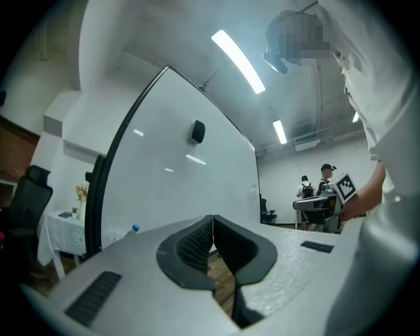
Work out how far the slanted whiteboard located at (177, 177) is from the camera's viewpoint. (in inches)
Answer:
13.7 inches
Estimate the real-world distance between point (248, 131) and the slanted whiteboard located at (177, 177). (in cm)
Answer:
347.9 centimetres
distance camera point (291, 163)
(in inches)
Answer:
138.5 inches
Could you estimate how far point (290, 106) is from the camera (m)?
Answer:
2.107 metres
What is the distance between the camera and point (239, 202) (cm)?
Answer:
69.2 centimetres
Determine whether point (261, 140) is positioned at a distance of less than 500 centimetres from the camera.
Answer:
yes
